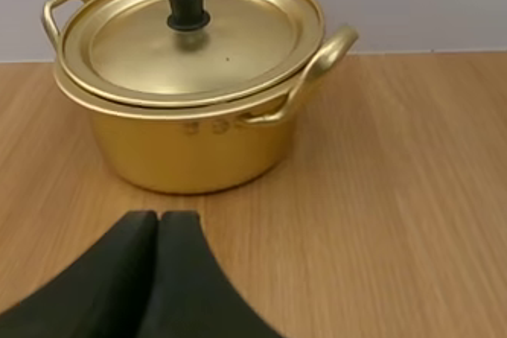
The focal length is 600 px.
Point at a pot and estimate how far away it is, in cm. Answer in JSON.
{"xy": [192, 67], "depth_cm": 32.7}
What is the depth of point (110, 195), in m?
0.358
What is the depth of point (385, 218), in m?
0.324
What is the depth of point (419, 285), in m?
0.283
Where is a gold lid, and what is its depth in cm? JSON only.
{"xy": [195, 37], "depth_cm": 35.8}
